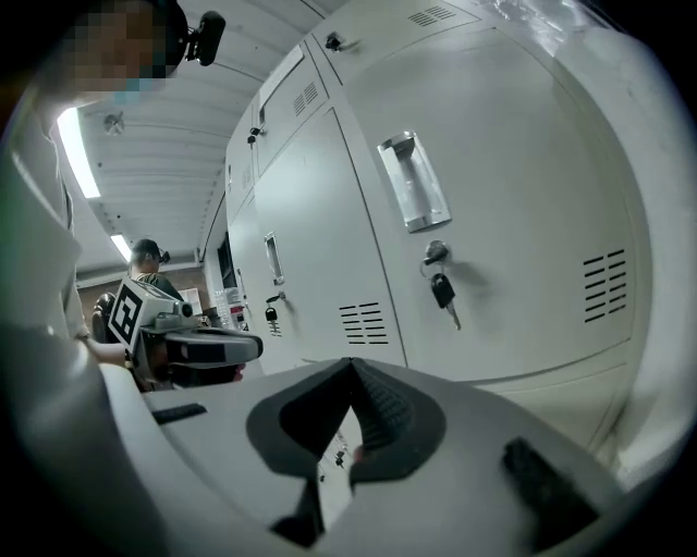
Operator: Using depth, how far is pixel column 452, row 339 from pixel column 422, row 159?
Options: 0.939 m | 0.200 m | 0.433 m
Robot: 0.200 m
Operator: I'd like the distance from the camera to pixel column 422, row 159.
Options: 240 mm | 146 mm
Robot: 146 mm
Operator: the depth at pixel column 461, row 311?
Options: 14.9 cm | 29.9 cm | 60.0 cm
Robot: 14.9 cm
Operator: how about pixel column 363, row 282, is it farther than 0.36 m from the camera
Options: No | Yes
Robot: No
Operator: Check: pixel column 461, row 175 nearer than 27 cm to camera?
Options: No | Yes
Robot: Yes
